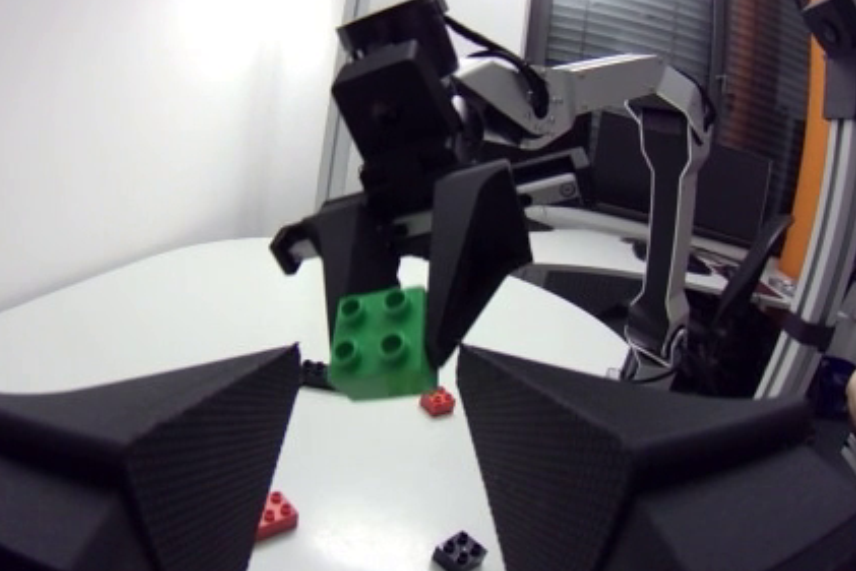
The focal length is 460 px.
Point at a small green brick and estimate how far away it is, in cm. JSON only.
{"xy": [381, 368], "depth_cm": 13.7}
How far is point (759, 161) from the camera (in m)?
1.537
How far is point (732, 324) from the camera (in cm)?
96.5
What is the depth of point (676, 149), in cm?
43.6
